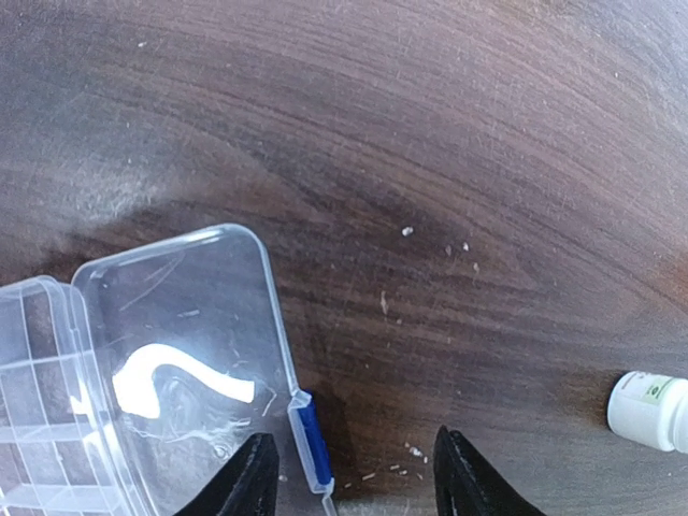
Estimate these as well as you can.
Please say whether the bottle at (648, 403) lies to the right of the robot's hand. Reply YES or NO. YES.
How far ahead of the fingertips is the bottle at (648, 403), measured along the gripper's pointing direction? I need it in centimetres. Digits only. 0.6
